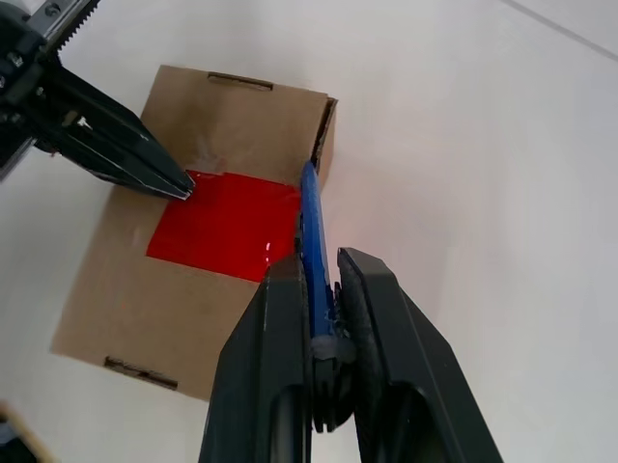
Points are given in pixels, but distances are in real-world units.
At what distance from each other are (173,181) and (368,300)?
0.116 m

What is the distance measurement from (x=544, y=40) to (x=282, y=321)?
288 millimetres

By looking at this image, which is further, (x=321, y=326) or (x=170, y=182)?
(x=170, y=182)

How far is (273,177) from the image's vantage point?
0.532ft

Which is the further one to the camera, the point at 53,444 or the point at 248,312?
the point at 53,444

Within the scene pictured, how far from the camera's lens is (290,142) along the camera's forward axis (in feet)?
0.544

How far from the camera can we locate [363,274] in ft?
0.246

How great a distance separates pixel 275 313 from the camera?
0.066m

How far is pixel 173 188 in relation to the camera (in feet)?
0.519

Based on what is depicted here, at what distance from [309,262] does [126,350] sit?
96mm

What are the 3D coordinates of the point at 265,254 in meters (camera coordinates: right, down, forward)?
(-0.015, 0.010, 0.151)

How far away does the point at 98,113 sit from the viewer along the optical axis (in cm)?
15.7

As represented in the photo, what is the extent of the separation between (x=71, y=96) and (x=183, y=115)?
46 millimetres

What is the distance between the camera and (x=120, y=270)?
0.511 feet

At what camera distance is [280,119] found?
0.170m

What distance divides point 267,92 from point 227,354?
0.459ft

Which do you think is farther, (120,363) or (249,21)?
(249,21)

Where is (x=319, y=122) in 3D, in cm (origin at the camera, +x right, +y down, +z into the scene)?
(0.7, -4.6, 16.7)

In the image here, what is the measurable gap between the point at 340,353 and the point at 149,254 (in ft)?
0.379

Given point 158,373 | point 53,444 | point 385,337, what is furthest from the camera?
point 53,444

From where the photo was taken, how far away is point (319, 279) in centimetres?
8.4

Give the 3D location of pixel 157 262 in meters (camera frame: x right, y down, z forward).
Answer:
(-0.060, 0.014, 0.155)

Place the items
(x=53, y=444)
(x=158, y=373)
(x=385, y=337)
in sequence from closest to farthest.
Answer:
(x=385, y=337) < (x=158, y=373) < (x=53, y=444)
